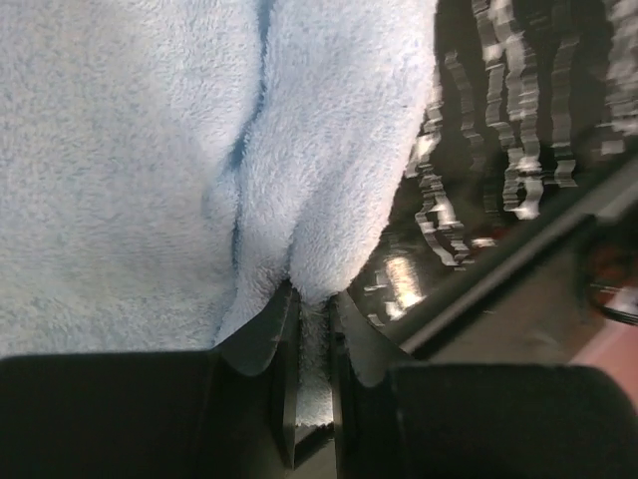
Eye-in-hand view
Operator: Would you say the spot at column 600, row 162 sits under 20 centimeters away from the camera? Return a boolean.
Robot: false
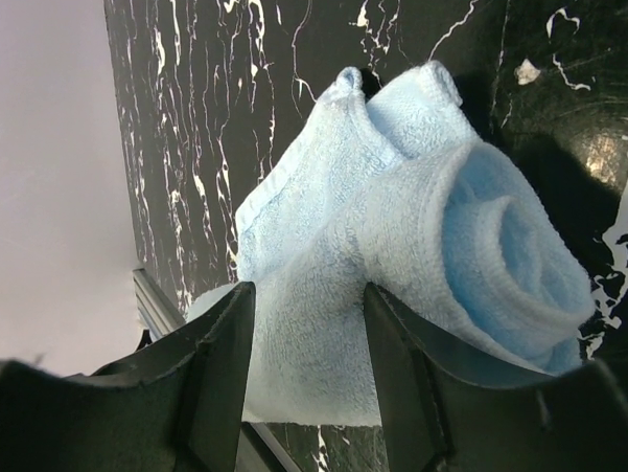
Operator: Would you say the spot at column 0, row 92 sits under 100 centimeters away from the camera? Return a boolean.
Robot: true
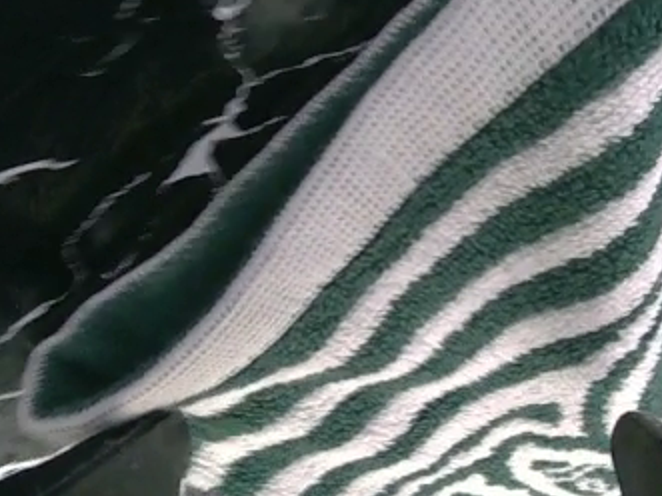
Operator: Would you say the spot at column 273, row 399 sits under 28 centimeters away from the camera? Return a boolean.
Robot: true
